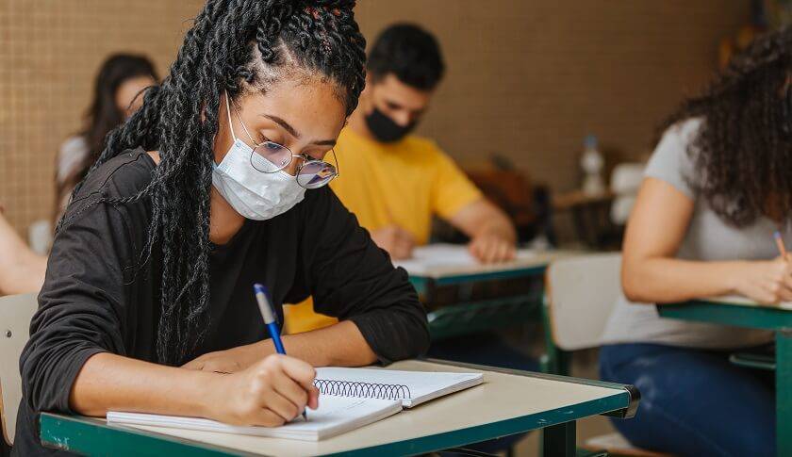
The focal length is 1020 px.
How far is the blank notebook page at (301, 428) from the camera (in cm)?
119.8
